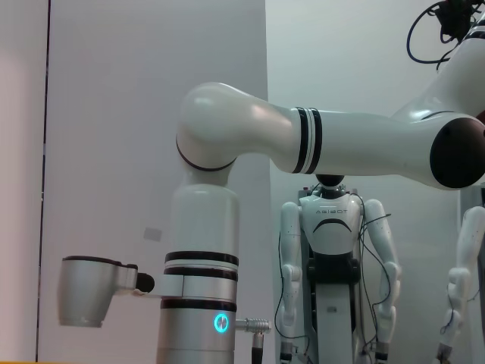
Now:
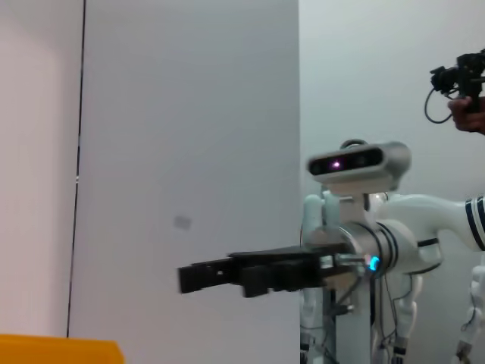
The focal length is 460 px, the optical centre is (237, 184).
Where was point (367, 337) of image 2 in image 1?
[349, 343]
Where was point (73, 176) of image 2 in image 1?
[39, 191]
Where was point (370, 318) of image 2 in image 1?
[351, 325]
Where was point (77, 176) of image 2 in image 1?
[42, 191]
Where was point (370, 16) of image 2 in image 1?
[340, 25]
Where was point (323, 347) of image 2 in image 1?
[306, 356]
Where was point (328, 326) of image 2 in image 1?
[310, 335]
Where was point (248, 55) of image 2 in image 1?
[215, 63]
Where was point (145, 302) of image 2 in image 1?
[116, 317]
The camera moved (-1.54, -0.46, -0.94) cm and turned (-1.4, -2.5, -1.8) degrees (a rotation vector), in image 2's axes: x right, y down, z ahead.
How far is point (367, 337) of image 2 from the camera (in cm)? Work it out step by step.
In image 1: (349, 343)
Lens distortion: small
Without the rotation = (349, 343) rotated by (1.4, 2.5, 1.8) degrees = (365, 336)
Disparity in x = 365 - 367 = -2 px, too small to triangulate
Depth ≈ 246.0 cm
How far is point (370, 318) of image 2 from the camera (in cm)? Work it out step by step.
In image 1: (351, 325)
Lens distortion: small
Without the rotation = (351, 325) rotated by (1.4, 2.5, 1.8) degrees = (367, 318)
Disparity in x = 367 - 370 = -3 px, too small to triangulate
Depth ≈ 247.0 cm
